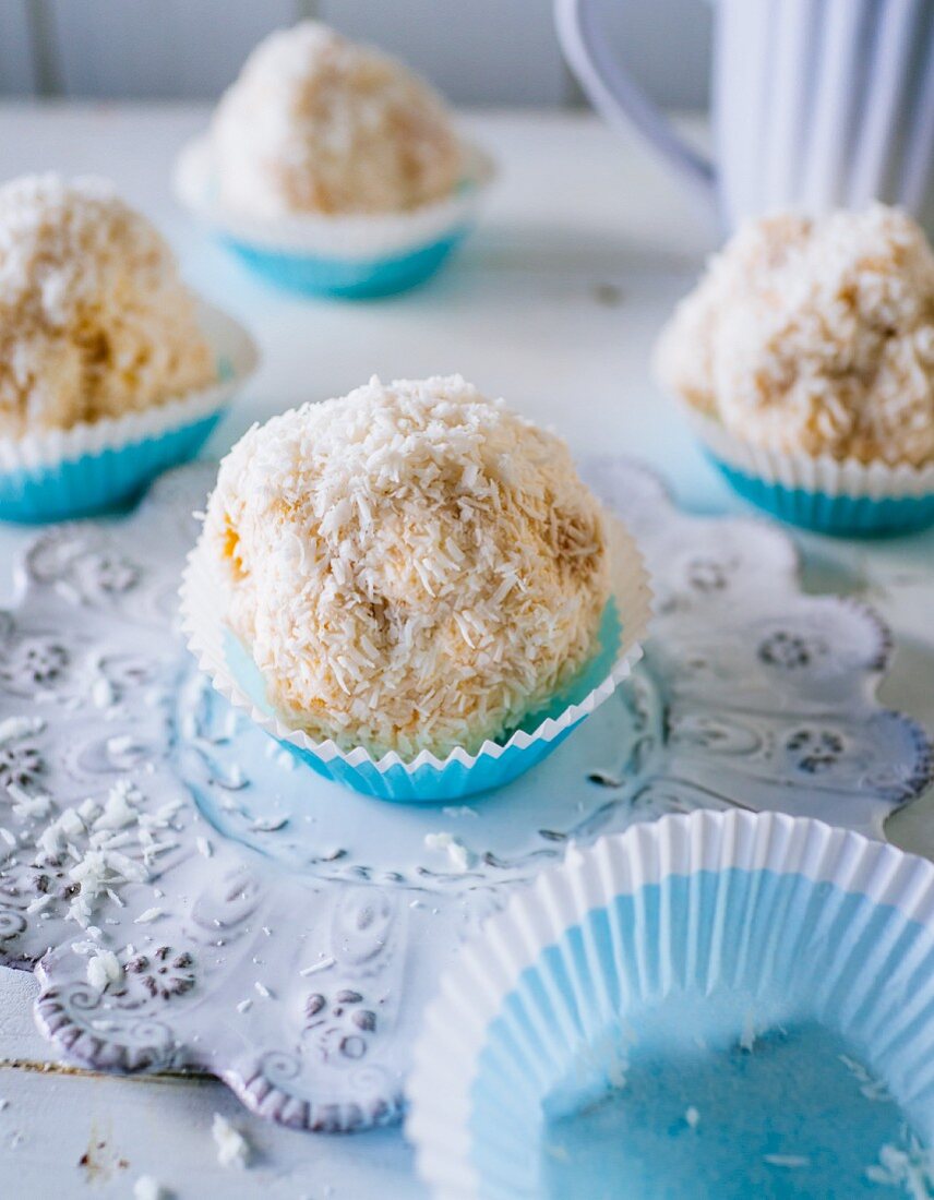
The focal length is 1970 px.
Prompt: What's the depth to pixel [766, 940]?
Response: 27.5 centimeters

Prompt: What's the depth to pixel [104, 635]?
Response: 34.3 centimeters

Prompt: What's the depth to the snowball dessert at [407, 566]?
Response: 28.9 centimeters

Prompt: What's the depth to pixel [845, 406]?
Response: 35.7 centimeters

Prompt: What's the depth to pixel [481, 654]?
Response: 29.3 centimeters

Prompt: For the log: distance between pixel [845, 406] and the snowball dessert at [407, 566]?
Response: 10.7 centimeters

